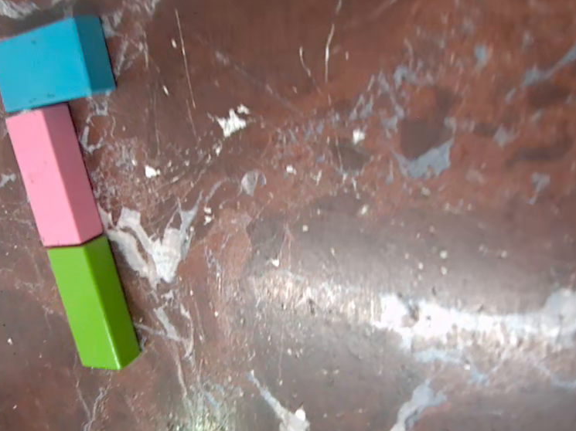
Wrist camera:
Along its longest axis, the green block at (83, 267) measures 60 millimeters.
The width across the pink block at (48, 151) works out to 31 millimeters.
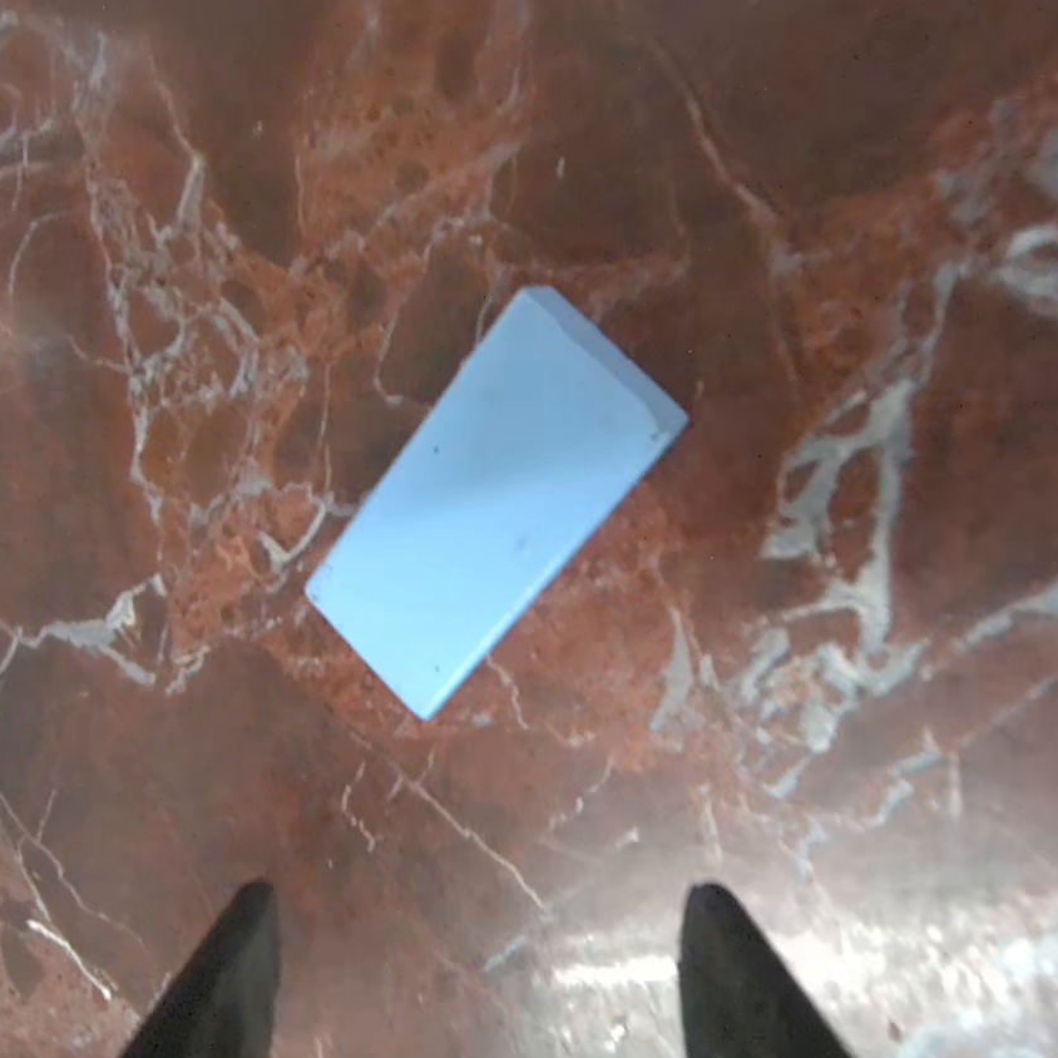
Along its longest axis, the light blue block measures 62 millimeters.
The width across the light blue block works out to 29 millimeters.
